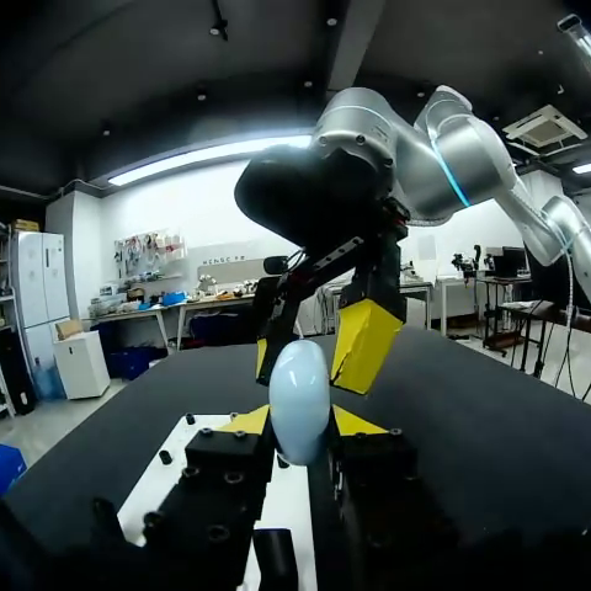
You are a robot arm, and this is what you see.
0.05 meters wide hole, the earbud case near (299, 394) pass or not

Yes.

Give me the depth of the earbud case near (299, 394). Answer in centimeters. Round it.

Looks like 10 centimeters.

